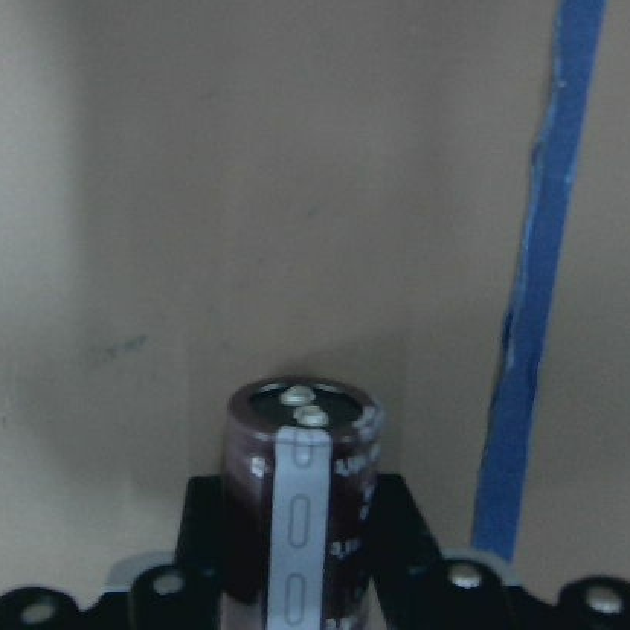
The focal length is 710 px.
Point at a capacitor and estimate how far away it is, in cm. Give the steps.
Location: (299, 484)
Edge pixels: (225, 501), (370, 508)
Span in pixels = √((370 − 225)² + (508 − 501)²) = 145 px
Actual span ≈ 2.7 cm
Distance from the camera = focal length × actual span ÷ span in pixels = 710 × 2.7 ÷ 145 = 13.2 cm
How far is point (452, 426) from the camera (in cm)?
15.7
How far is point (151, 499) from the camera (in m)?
0.156
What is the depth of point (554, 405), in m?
0.157
